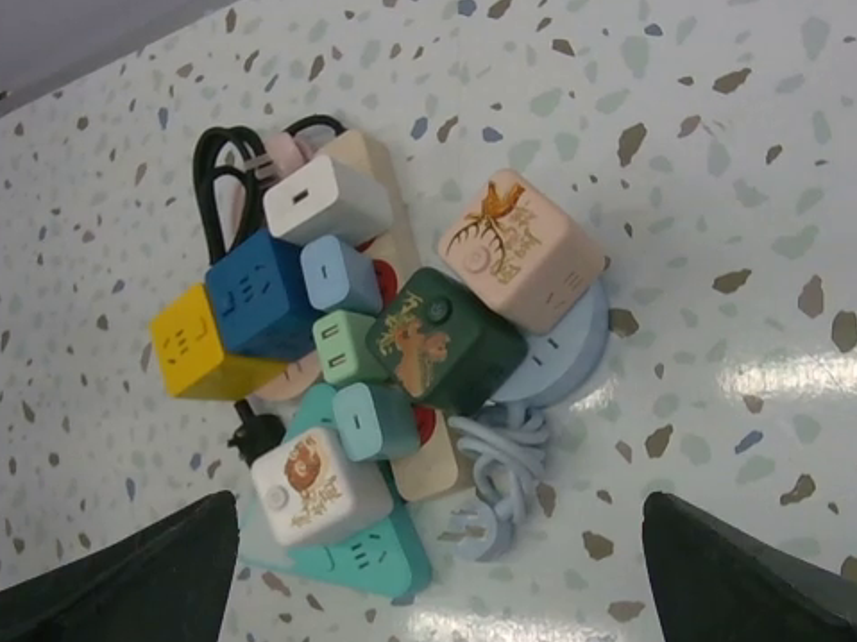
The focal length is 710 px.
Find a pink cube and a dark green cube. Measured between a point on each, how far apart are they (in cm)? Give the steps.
Pink cube: pixel (507, 245), depth ≈ 33.9 cm
Dark green cube: pixel (428, 340), depth ≈ 35.6 cm
Gap across the image ≈ 5.8 cm
Depth gap = 35.6 - 33.9 = 1.7 cm
Total distance = √(gap across the image² + depth gap²) = √(5.8² + 1.7²) = 6.0 cm
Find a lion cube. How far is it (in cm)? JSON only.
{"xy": [308, 489], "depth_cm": 39.8}
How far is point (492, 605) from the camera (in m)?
0.437
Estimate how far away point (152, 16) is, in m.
0.627
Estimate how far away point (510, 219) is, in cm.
34.0
